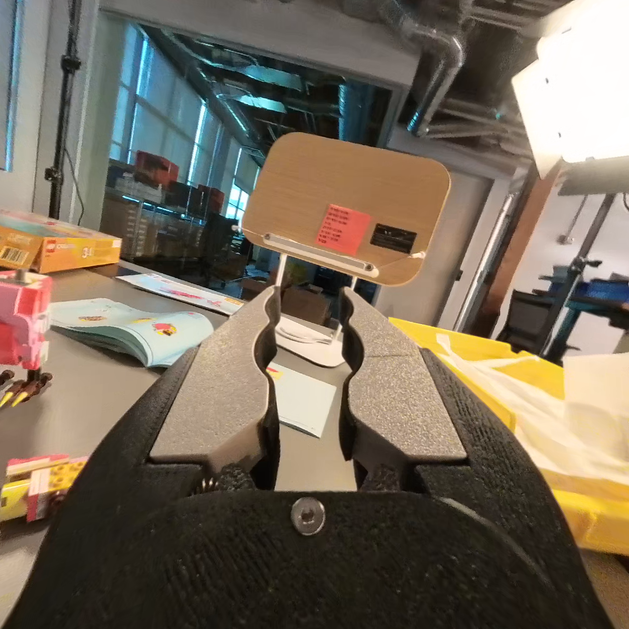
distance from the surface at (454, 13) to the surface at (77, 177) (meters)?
3.624 m
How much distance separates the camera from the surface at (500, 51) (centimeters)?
271.3 cm
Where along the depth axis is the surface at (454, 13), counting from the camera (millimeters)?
2224 mm
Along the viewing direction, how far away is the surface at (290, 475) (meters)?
0.218 m
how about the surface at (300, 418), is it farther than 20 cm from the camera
Yes
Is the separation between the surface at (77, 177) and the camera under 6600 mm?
Yes
